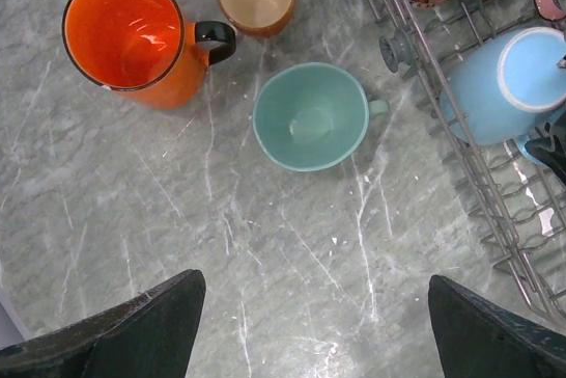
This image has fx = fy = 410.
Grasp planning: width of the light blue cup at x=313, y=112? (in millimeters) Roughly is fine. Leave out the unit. 88
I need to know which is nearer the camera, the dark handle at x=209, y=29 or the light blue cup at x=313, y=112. dark handle
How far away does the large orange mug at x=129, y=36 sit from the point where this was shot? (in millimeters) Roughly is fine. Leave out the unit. 368
